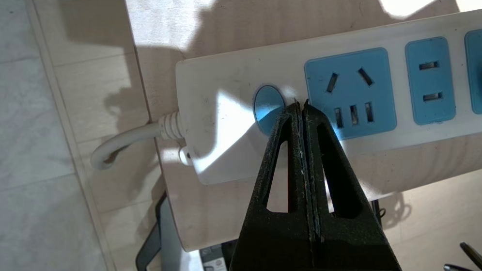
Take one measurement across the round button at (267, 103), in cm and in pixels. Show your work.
Actual span ~ 1.6 cm
Edge pixels: (257, 124), (276, 88)
Span in the image = sqrt((276 - 257)**2 + (124 - 88)**2) = 41 px
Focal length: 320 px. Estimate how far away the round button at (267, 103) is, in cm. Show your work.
Distance from the camera = focal length * actual span / span in the image = 320 * 1.6 / 41 = 12.5 cm
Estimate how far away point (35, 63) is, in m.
0.781
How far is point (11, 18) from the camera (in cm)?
75.6
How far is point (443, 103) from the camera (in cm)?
12.6
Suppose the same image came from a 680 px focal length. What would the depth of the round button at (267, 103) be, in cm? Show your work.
Distance from the camera = focal length * actual span / span in the image = 680 * 1.6 / 41 = 26.5 cm
